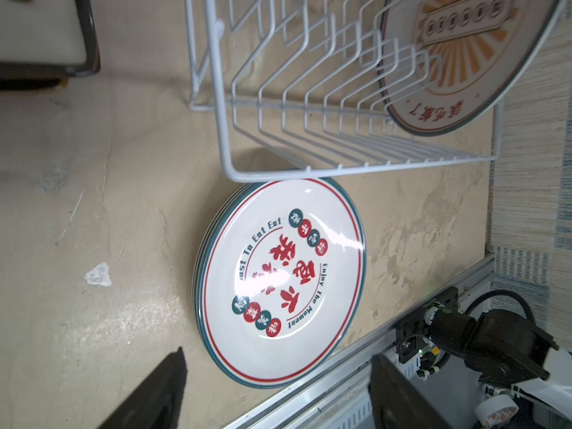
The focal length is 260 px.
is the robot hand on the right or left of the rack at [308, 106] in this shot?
Left.
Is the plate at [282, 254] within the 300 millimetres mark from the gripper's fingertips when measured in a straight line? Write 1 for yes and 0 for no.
1
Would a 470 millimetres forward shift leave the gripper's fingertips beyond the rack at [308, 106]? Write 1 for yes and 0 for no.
1
